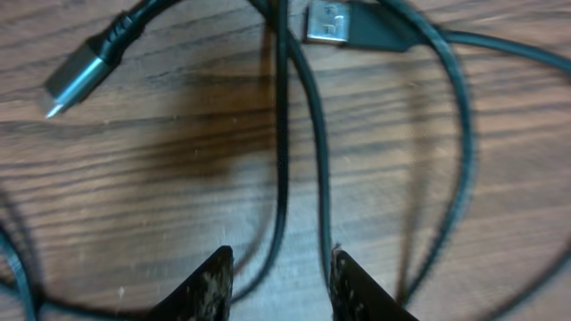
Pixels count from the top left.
* **farther of pixel [328, 159] and pixel [373, 304]:** Pixel [328, 159]
* **distance from camera to pixel [471, 222]:** 13.5 centimetres
* **pixel [384, 31] range from camera:** 10.3 centimetres
* **more remote of pixel [364, 279] and pixel [227, 82]:** Pixel [227, 82]
* **camera depth of pixel [466, 283]:** 14.7 centimetres
* **spatial distance pixel [227, 82] to pixel [373, 304]:** 8.3 centimetres
